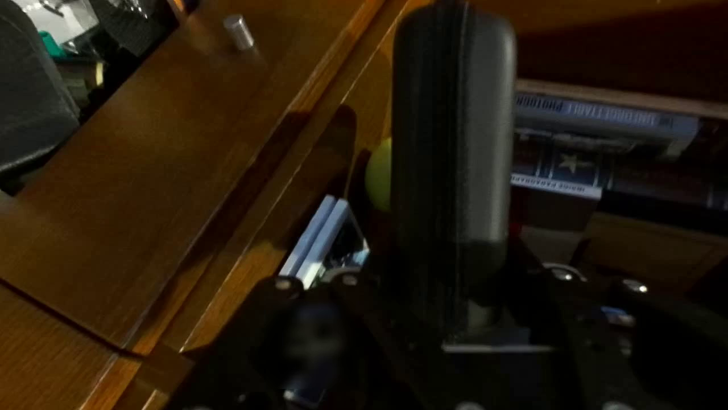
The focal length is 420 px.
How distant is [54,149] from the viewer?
0.806ft

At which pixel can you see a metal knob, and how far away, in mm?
(239, 33), 246 mm

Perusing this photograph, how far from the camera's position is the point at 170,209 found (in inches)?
7.73

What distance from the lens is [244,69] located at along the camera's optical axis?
243mm

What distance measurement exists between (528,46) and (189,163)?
1.014ft

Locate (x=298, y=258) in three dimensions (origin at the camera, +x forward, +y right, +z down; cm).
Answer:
(22.5, -3.7, 2.8)

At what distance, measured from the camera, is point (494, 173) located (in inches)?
5.33

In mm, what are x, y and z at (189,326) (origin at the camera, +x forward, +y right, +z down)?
(181, -77, 52)

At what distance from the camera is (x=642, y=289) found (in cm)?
11.6

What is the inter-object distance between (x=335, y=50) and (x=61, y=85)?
6.42 inches

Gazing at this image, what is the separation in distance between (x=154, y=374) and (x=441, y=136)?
0.149 metres

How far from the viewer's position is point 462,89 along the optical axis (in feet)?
0.420

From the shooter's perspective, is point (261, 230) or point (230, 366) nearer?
point (230, 366)

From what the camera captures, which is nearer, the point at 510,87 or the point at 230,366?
the point at 230,366

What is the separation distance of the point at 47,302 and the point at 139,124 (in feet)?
0.336

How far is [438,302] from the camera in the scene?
5.58 inches

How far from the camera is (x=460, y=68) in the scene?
0.127 m

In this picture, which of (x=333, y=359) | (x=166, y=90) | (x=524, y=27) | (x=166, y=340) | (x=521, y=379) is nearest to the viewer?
(x=521, y=379)
